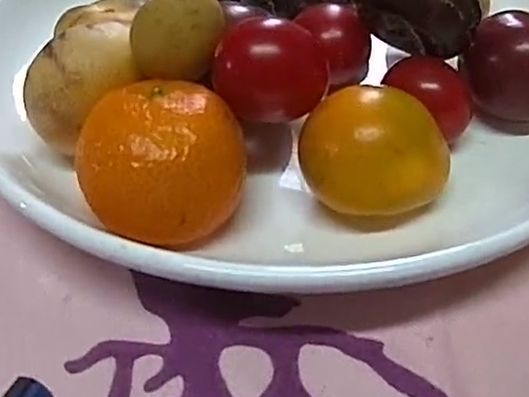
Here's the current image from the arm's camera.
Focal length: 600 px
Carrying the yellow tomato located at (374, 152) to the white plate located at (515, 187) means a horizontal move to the right in the frame.
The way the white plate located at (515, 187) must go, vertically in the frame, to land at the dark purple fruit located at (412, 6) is up.
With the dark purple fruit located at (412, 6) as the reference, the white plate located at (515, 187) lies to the right in the picture.
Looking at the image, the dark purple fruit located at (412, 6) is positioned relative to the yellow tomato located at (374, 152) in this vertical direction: up.
